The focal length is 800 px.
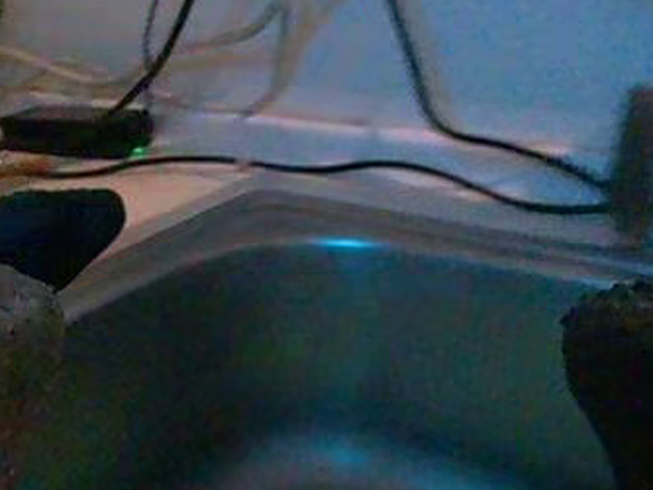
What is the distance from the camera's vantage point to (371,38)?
1.762ft

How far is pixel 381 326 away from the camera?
492 millimetres

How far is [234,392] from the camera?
0.50m

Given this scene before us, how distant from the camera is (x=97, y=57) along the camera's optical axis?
679mm

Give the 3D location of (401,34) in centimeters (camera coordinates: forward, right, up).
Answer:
(51.9, 4.8, 13.9)

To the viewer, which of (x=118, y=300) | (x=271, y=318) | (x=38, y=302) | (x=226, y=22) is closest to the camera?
(x=38, y=302)

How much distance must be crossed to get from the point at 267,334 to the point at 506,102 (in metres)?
0.21

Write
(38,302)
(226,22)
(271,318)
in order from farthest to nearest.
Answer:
(226,22)
(271,318)
(38,302)

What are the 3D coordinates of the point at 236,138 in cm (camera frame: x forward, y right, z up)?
(62.8, -7.4, 8.6)

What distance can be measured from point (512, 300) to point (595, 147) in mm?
115

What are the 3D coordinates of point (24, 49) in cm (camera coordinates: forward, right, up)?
(73.5, -29.3, 18.9)

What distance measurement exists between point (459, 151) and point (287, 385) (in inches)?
7.60

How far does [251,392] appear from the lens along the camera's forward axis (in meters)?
0.50

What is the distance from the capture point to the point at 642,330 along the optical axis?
91mm

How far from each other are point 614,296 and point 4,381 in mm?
70

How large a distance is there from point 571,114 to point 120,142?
1.177 feet

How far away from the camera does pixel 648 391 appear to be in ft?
0.29

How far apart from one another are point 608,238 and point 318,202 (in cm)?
18.4

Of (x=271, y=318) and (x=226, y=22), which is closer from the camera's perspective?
(x=271, y=318)

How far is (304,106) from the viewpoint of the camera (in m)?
0.59

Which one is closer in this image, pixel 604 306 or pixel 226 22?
pixel 604 306

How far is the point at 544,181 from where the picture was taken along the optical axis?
507 millimetres
